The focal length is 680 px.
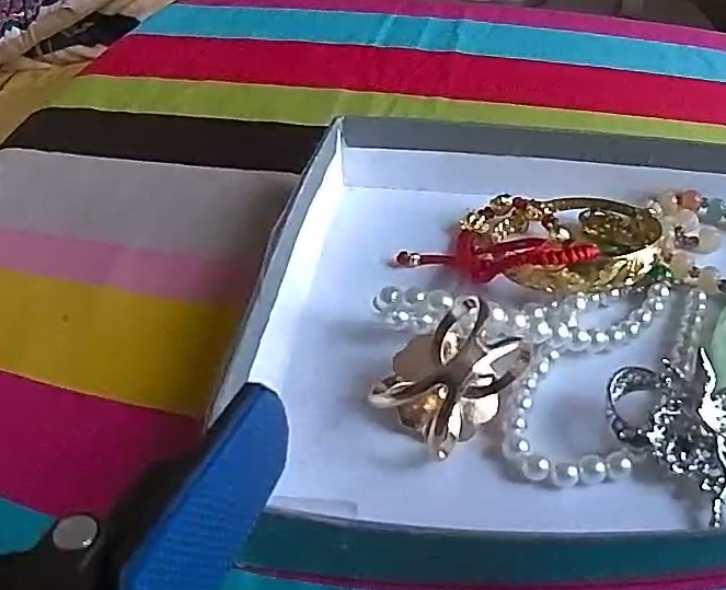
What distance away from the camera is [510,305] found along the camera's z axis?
20.7 cm

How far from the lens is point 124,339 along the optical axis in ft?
0.696

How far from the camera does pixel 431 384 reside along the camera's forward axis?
168mm

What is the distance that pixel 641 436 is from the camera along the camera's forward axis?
157 millimetres

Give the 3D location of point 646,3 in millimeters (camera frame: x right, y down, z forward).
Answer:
(433, -461, 928)

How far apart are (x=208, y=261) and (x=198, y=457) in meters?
0.153

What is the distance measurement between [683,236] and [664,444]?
10.4 centimetres

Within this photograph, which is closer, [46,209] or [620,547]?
[620,547]

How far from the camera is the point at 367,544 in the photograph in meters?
0.132

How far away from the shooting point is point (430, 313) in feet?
0.625

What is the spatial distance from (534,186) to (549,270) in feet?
0.204

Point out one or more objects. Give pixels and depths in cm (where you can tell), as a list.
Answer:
- pearl necklace [568, 324]
- silver brooch [711, 423]: 15.0 cm
- gold flower brooch [448, 379]: 16.6 cm
- shallow grey box [645, 146]: 24.2 cm

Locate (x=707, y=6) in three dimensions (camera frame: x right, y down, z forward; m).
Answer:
(0.567, -0.490, 0.959)

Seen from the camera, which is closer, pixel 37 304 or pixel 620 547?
pixel 620 547

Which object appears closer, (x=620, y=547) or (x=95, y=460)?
(x=620, y=547)

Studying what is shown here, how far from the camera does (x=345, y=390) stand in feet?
0.619

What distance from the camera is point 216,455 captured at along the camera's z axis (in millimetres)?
97

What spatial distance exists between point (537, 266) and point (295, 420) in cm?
8.7
